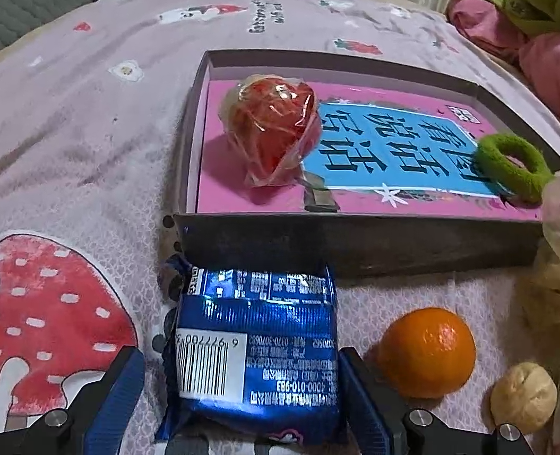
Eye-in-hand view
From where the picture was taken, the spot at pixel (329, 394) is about 9.1 centimetres away.
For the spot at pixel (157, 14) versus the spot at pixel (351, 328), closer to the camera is the spot at pixel (351, 328).
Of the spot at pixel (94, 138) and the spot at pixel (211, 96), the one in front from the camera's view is the spot at pixel (94, 138).
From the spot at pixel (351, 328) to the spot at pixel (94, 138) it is 20.6 centimetres.
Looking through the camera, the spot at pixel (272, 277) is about 11.3 centimetres away.
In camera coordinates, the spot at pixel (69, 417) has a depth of 5.9 centimetres.
